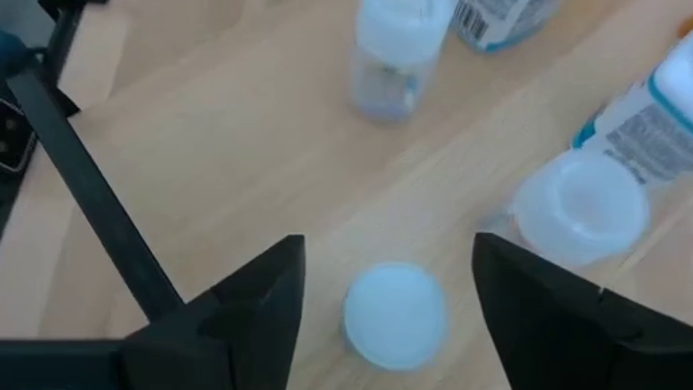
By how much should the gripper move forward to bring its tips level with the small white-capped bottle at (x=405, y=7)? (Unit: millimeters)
~54 mm
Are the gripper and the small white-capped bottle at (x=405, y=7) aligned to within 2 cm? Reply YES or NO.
NO
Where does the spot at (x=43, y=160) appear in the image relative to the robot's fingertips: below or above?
above
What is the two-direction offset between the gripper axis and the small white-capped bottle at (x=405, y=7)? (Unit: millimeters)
right by 9 mm, then up by 57 mm
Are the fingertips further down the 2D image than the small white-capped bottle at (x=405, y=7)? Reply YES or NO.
YES
